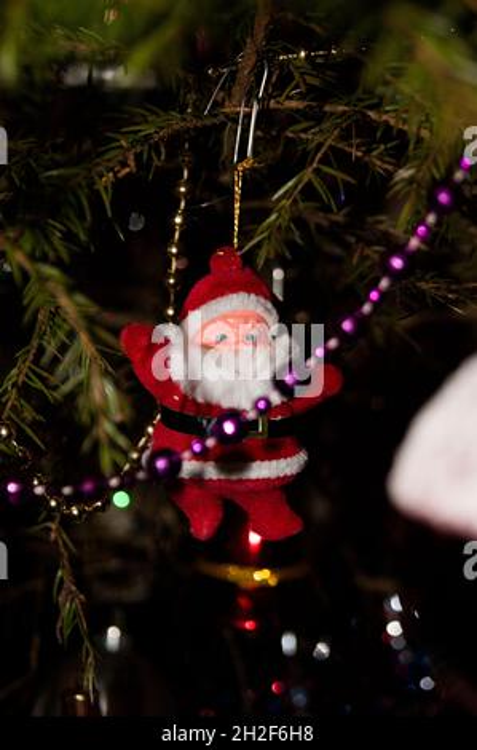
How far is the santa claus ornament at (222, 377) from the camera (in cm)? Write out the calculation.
Opposite edges: (126, 325), (299, 533)
Physical size ≈ 8.1 cm
Apparent size = √((299 − 126)² + (533 − 325)²) = 271 px
Focal length ≈ 1380 px
Depth = focal length × physical size / apparent size = 1380 × 8.1 / 271 = 41.2 cm
